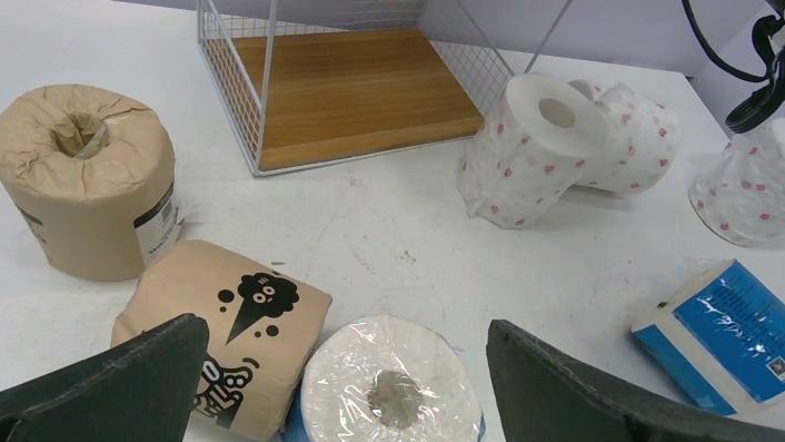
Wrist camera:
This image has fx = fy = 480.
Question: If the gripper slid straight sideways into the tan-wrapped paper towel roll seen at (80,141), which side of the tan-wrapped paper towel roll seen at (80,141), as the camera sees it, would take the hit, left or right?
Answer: right

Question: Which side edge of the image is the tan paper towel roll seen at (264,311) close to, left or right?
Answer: left

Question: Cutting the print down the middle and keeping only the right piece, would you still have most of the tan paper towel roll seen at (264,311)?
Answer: no

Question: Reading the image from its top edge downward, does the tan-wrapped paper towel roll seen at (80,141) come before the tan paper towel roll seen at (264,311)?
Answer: yes

